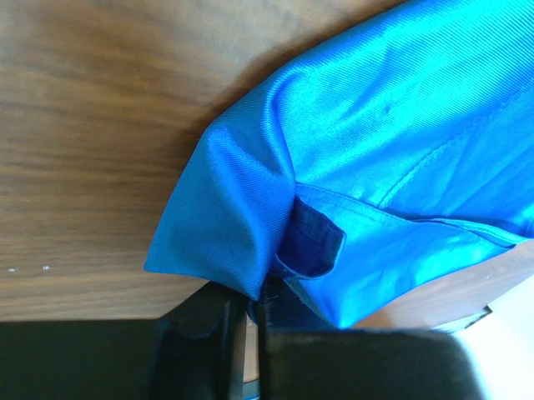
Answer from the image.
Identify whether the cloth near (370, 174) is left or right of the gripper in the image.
right
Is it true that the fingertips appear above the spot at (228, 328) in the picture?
yes
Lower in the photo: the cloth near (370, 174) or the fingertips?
the fingertips
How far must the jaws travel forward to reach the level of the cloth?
about 1.1 inches
